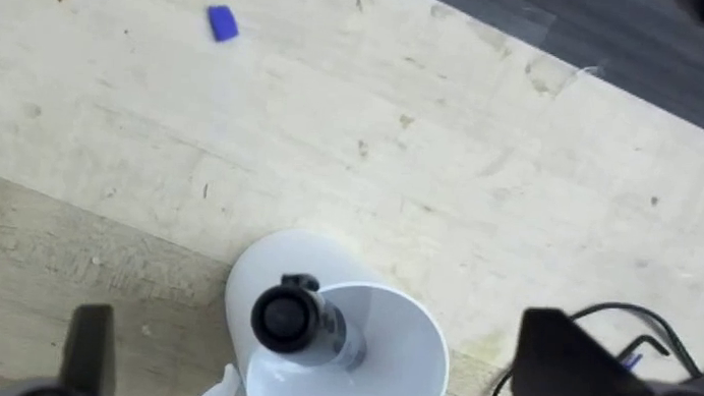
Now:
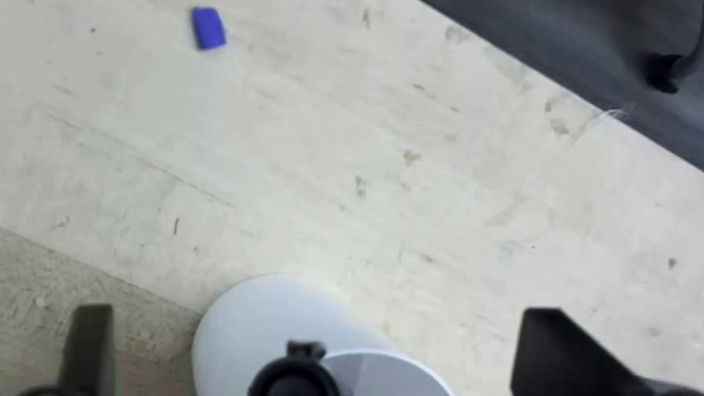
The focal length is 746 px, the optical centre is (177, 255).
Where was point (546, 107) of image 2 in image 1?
[527, 69]
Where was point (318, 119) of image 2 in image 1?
[322, 93]
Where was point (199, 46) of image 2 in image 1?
[216, 38]
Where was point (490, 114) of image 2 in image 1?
[476, 78]
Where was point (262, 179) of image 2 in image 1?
[277, 147]
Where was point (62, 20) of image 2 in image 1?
[100, 26]
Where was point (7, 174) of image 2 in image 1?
[63, 156]
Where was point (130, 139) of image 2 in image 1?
[162, 121]
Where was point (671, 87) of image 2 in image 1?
out of view
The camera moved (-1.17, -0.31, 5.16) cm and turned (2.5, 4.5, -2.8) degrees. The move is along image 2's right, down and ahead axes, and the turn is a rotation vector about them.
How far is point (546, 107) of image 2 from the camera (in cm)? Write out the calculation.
Same point in image 1: (527, 69)
Lens distortion: small
Corrected for the turn = (527, 69) rotated by (-2.5, -4.5, 2.8) degrees = (463, 124)
Shift in x = 463 - 546 = -83 px
Pixels from centre = 463 - 177 = 286 px
Depth = (focal length · move right - pixels from centre · move ahead) / shift = (746 · (-1.17) - 286 · 5.16) / (-83) = (-872.82 - 1475.76) / (-83) = -2348.58 / (-83) = 28.3 cm
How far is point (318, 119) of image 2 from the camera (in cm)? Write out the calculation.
Same point in image 1: (322, 93)
Lens distortion: small
Corrected for the turn = (322, 93) rotated by (-2.5, -4.5, 2.8) degrees = (268, 134)
Shift in x = 268 - 318 = -50 px
Pixels from centre = 268 - 177 = 91 px
Depth = (focal length · move right - pixels from centre · move ahead) / shift = (746 · (-1.17) - 91 · 5.16) / (-50) = (-872.82 - 469.56) / (-50) = -1342.38 / (-50) = 26.8 cm
